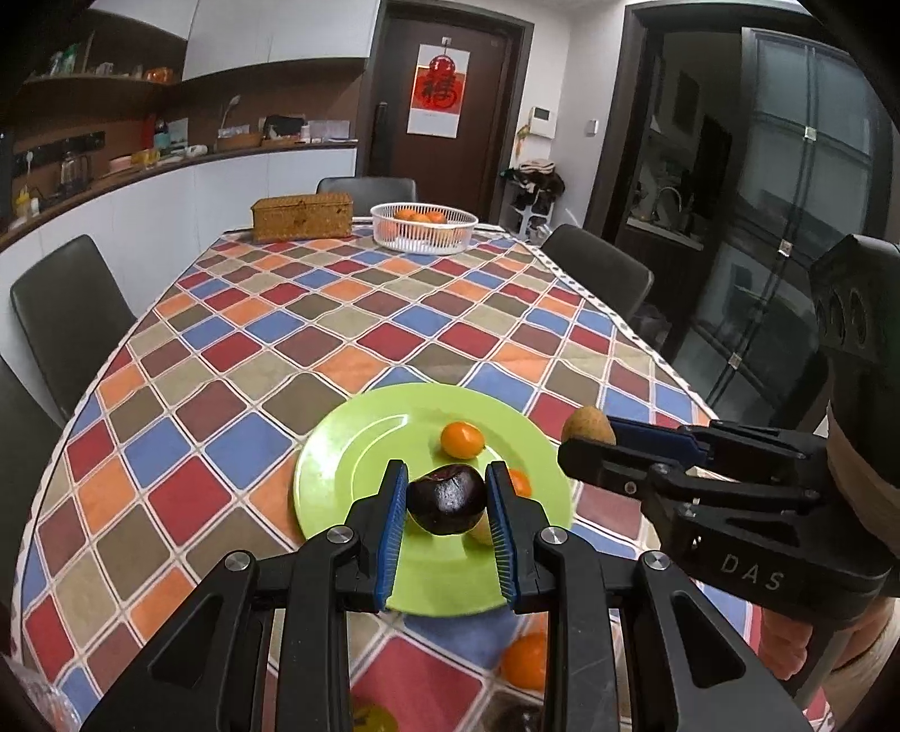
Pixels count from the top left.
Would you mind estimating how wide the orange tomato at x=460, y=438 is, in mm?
36 millimeters
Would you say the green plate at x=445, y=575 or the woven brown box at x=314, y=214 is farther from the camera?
the woven brown box
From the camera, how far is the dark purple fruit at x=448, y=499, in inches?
4.4 inches
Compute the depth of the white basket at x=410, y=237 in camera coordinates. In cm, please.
72.5 centimeters
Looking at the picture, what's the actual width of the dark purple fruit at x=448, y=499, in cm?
2.7 centimeters
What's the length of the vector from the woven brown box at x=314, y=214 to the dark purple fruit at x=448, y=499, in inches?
32.1 inches
